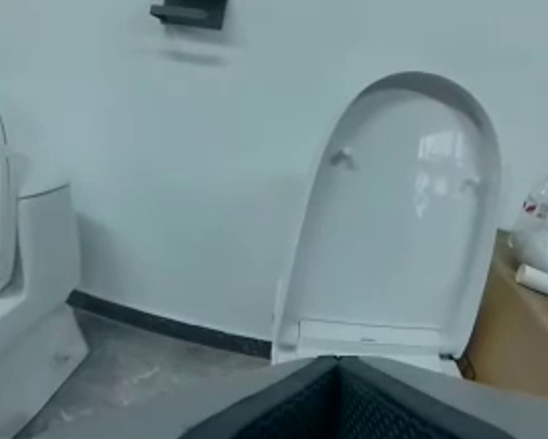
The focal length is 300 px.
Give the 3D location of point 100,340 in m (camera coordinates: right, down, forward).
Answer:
(-0.618, 0.421, 1.006)

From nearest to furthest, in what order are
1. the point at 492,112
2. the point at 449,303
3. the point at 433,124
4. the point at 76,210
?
1. the point at 433,124
2. the point at 449,303
3. the point at 492,112
4. the point at 76,210

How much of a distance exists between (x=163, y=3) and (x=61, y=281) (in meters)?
0.75

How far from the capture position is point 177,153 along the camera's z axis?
0.81 metres

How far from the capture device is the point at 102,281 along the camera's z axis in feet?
3.42

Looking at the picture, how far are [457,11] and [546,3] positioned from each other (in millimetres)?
264

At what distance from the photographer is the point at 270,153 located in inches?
30.09

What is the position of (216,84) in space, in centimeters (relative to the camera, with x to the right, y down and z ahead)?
(-14.9, -33.0, 72.2)

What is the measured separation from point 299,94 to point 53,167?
0.79 m

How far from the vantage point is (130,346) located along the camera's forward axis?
1.01 meters

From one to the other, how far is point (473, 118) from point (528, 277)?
0.33 m

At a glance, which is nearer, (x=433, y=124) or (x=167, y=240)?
(x=433, y=124)

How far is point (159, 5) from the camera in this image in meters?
0.60

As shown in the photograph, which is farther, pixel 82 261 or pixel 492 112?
pixel 82 261

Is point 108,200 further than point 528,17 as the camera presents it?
Yes

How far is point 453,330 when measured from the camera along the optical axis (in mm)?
536

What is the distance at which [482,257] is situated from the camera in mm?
504

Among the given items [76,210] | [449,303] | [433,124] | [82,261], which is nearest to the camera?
[433,124]

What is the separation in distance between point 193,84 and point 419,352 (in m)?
0.80

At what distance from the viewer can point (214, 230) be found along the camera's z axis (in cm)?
87.7

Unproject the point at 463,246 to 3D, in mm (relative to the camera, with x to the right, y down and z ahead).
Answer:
(361, 56, 517)

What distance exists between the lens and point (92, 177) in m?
0.89

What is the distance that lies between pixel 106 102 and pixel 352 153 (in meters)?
0.70
